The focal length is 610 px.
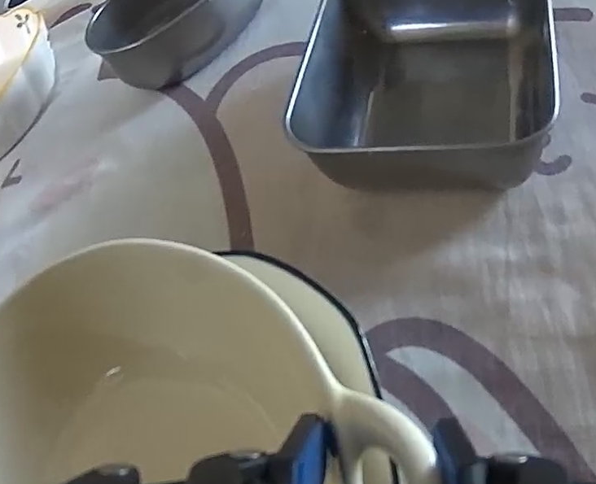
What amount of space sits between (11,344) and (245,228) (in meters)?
0.117

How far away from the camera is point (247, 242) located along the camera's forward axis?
10.55 inches

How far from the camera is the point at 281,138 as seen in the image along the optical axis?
294 mm

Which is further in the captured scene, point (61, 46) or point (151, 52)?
point (61, 46)

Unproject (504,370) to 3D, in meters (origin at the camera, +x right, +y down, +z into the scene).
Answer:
(0.072, 0.045, 0.200)

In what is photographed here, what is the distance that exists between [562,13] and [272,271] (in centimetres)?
21.9

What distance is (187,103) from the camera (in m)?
0.334

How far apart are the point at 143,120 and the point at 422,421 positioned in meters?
0.234

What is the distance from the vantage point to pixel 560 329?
0.655 feet

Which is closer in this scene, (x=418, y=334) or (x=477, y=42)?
(x=418, y=334)

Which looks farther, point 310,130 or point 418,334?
point 310,130

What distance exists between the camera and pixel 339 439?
0.420 ft

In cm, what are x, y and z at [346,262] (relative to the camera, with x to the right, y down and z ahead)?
(2.0, 0.8, 24.5)

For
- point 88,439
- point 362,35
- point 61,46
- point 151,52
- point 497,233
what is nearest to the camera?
point 88,439

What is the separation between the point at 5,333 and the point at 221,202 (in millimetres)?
123

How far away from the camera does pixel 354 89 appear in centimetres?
28.2

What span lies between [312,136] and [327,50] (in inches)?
1.89

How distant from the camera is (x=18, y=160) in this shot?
0.369 m

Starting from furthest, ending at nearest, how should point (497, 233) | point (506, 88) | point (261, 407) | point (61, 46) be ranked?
point (61, 46)
point (506, 88)
point (497, 233)
point (261, 407)

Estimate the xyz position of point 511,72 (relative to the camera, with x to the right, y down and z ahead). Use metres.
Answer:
(0.099, -0.082, 0.268)

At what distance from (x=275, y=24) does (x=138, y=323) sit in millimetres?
222

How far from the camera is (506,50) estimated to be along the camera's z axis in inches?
10.87

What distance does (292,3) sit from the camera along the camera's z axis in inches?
13.95
